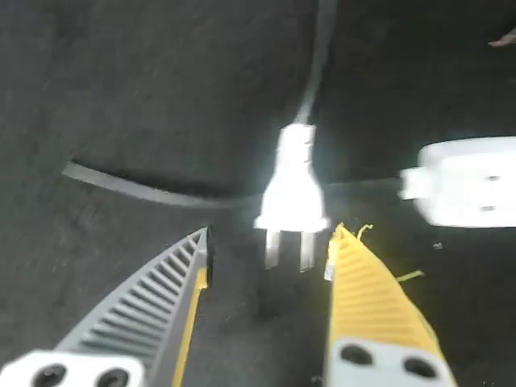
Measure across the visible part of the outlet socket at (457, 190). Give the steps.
Physical size ≈ 3.2 cm
Endpoints: (457, 140), (457, 226)
Apparent size = 226 − 140 = 86 px
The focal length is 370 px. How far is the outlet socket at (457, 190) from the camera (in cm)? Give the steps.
Distance from the camera = focal length × physical size ÷ apparent size = 370 × 3.2 ÷ 86 = 13.8 cm
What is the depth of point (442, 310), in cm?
17.3
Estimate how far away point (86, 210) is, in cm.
15.3
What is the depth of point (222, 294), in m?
0.169
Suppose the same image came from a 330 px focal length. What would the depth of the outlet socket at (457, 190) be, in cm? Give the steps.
Distance from the camera = focal length × physical size ÷ apparent size = 330 × 3.2 ÷ 86 = 12.3 cm
